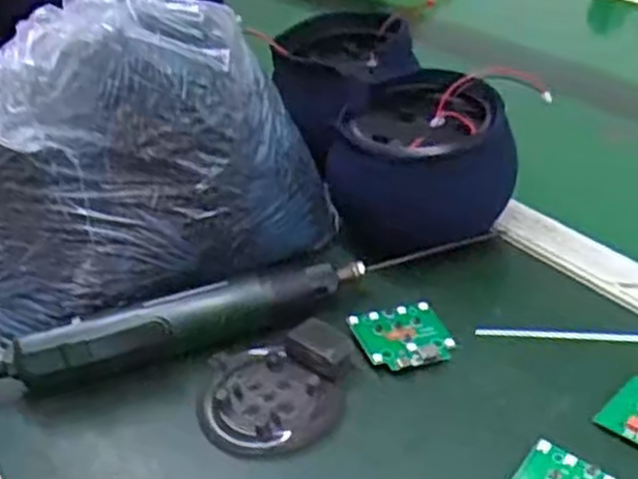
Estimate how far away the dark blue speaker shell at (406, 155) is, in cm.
59.6
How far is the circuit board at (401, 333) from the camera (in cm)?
51.9
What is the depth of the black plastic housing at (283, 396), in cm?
49.7
